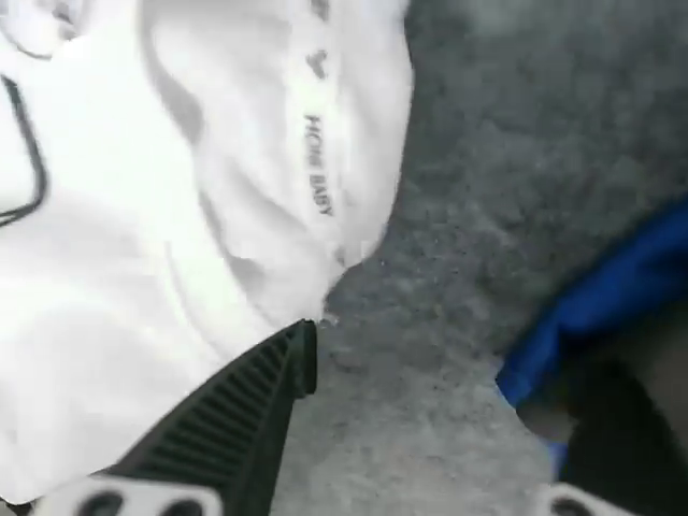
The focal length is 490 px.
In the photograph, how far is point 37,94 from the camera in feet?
0.46

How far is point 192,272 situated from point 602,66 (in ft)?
0.44

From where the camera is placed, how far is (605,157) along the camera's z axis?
132 millimetres

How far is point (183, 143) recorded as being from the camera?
0.469ft

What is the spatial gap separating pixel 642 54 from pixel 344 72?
0.240 feet

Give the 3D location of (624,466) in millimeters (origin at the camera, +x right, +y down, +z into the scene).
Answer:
(46, 34, 79)

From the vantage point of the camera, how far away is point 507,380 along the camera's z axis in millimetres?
164

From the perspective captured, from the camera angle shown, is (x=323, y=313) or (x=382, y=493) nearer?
(x=323, y=313)

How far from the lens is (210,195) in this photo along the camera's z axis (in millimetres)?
151

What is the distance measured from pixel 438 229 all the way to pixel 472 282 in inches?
0.87

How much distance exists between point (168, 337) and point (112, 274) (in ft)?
0.10

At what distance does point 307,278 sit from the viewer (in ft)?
0.53

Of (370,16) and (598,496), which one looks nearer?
(598,496)

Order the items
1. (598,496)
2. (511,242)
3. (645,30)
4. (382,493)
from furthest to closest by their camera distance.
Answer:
1. (382,493)
2. (511,242)
3. (645,30)
4. (598,496)

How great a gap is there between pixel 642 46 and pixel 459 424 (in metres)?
0.14

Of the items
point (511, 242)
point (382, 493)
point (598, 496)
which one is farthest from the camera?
point (382, 493)

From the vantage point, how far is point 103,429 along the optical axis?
21.3 cm

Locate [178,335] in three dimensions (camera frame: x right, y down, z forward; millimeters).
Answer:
(-59, 30, 181)

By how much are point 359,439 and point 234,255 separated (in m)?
0.09

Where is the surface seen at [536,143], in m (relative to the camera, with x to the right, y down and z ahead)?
(0.054, -0.030, 0.133)

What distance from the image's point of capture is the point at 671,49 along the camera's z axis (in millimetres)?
118

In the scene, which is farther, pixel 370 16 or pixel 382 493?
pixel 382 493

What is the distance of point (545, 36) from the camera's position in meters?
0.12
